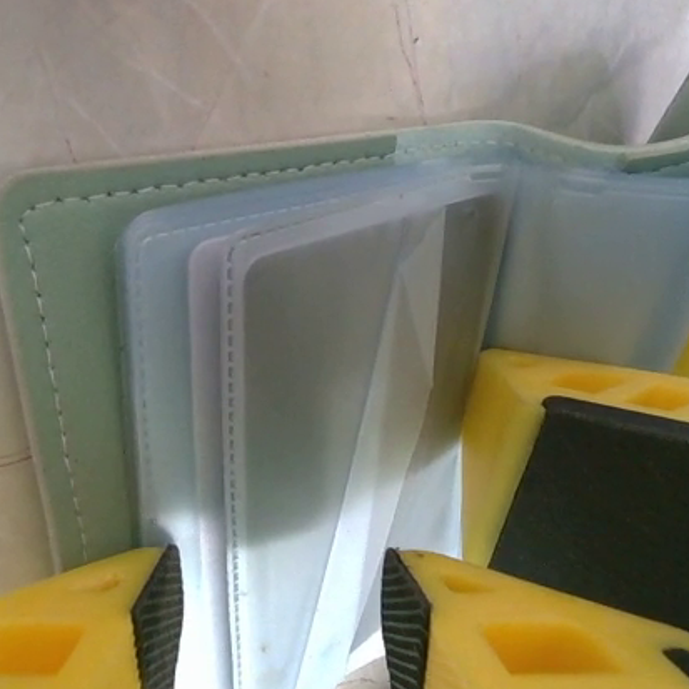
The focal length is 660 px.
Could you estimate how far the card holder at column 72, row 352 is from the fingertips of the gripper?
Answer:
Something like 4.4 cm.
